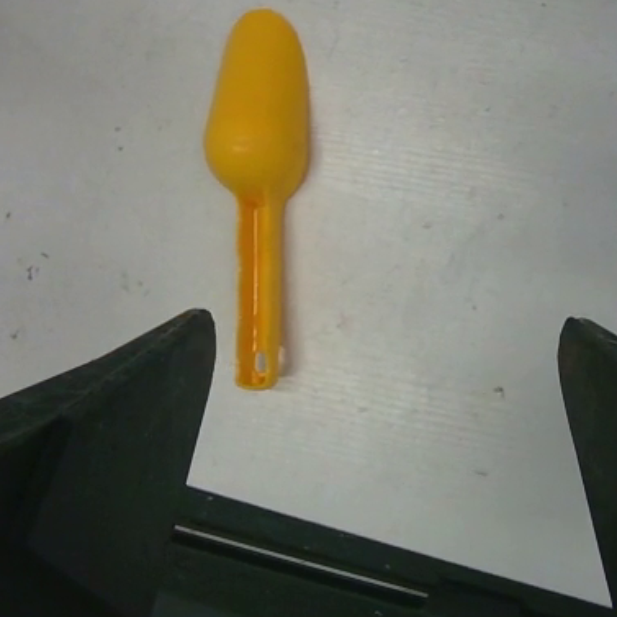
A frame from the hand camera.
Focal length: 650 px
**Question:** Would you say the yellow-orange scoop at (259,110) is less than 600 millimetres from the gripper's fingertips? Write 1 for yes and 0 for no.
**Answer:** 1

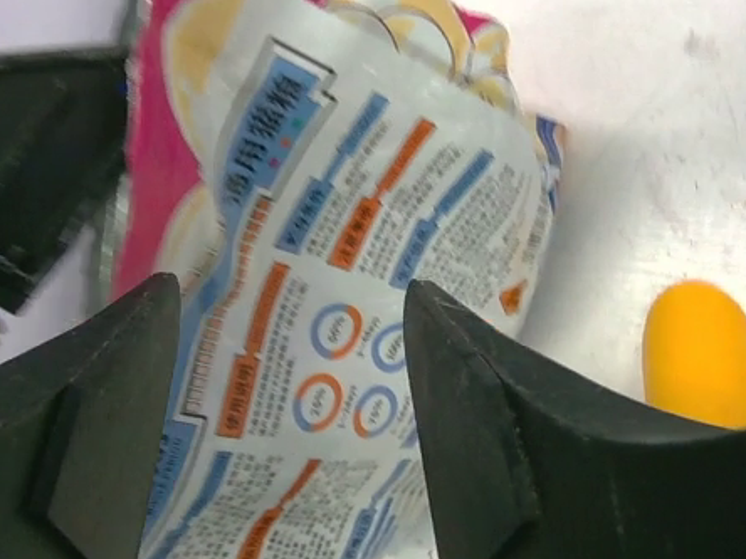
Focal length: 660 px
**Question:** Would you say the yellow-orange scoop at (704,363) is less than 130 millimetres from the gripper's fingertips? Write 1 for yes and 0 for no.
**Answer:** 0

